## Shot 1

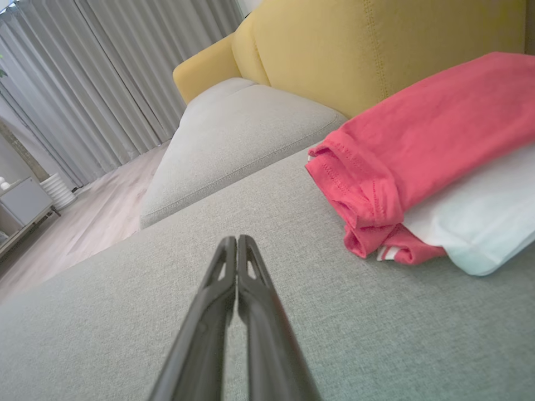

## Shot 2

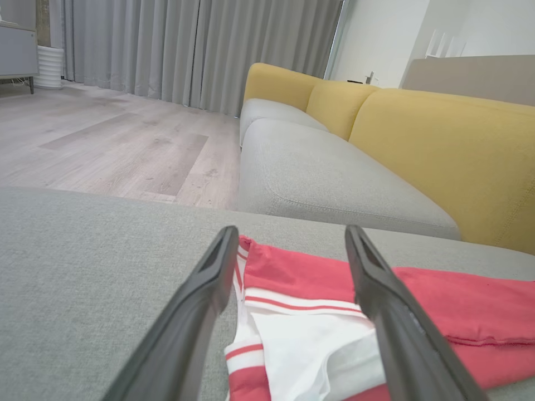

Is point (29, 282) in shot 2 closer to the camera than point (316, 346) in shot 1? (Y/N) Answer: N.
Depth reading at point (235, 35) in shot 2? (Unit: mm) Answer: 3163
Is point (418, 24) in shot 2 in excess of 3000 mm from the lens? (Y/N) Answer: N.
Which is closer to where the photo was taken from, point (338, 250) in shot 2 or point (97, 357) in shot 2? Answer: point (97, 357) in shot 2
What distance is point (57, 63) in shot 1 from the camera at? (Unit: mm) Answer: 2937
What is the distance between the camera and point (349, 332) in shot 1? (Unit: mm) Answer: 165
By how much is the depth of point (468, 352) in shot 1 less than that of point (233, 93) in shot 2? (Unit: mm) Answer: 3271
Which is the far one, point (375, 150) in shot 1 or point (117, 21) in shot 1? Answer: point (117, 21) in shot 1
